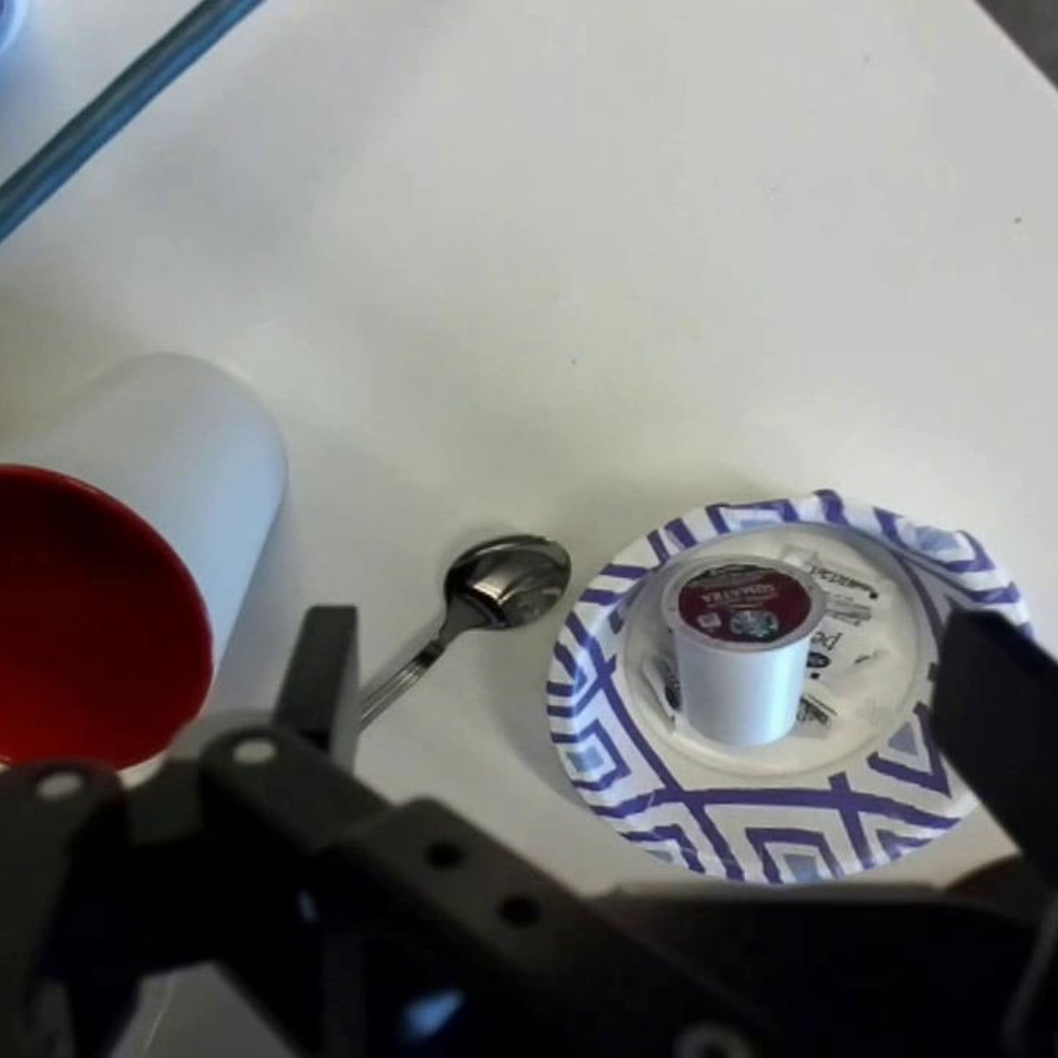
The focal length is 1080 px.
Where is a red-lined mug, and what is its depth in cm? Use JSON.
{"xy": [37, 617], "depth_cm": 30.4}
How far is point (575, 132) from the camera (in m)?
0.307
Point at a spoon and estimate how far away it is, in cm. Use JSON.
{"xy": [507, 582], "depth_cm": 35.9}
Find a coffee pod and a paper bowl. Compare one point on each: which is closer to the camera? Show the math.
Coffee pod: at (742, 691), depth ≈ 33.1 cm
Paper bowl: at (772, 842), depth ≈ 38.2 cm
Compare the depths: 33.1 < 38.2
Closer to the camera: coffee pod
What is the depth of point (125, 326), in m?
0.347
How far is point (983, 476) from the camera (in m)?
0.340
